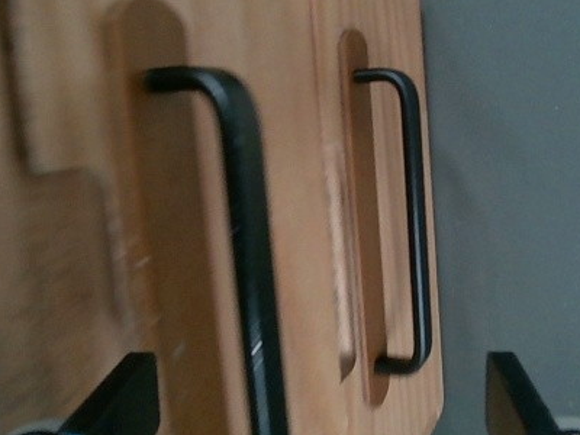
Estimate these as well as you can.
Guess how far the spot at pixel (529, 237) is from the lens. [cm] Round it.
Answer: 39 cm
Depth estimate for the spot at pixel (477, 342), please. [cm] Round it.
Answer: 43 cm
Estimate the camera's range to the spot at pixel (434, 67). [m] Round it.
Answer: 0.40 m
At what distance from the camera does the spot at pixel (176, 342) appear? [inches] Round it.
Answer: 7 in
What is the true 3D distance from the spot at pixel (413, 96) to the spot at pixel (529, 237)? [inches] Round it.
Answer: 7 in
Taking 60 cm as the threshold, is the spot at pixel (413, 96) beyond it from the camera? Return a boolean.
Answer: false
